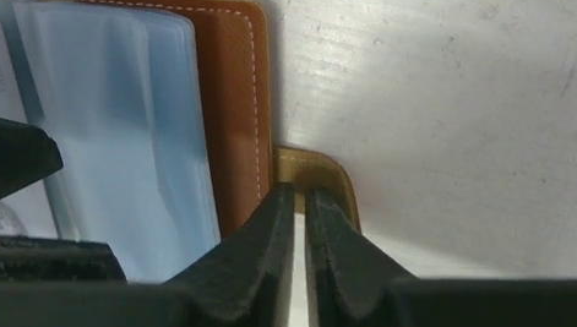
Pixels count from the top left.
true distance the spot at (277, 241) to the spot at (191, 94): 1.9 inches.
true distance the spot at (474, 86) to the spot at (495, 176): 1.0 inches.
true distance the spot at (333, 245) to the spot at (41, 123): 4.4 inches.
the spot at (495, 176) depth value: 5.4 inches.
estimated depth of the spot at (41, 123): 6.5 inches.
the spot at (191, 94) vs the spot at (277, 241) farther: The spot at (191, 94).
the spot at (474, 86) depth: 5.0 inches.
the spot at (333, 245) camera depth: 3.9 inches.
